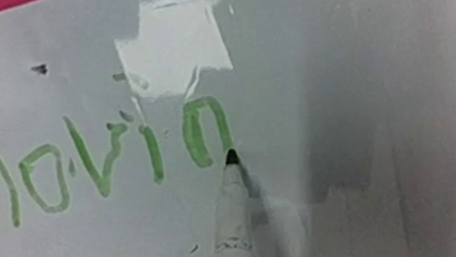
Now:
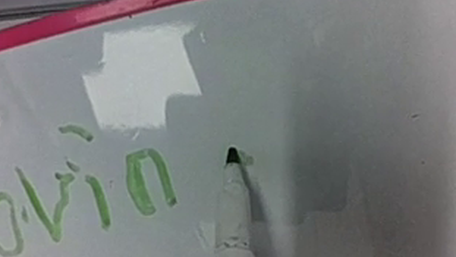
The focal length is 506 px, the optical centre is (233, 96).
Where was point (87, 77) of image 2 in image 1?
[140, 23]
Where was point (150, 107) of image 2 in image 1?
[207, 53]
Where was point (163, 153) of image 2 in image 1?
[223, 102]
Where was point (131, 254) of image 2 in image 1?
[182, 207]
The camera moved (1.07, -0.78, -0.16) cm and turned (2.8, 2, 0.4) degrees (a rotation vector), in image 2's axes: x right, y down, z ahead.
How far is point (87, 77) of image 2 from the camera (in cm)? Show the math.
Match in image 1: (140, 23)
Lens distortion: too large to triangulate
Estimated depth ≈ 13.2 cm
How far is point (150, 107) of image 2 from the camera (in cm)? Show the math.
Match in image 1: (207, 53)
Lens distortion: small
Without the rotation = (207, 53) rotated by (-2.8, -2, -0.4) degrees = (189, 78)
Shift in x = 189 − 150 = 39 px
Pixels from centre = 189 − 233 = -44 px
Depth = (focal length × move right − pixels from centre × move ahead) / shift = (506 × 1.07 − (-44) × (-0.16)) / 39 = (541.42 − 7.04) / 39 = 534.38 / 39 = 13.7 cm
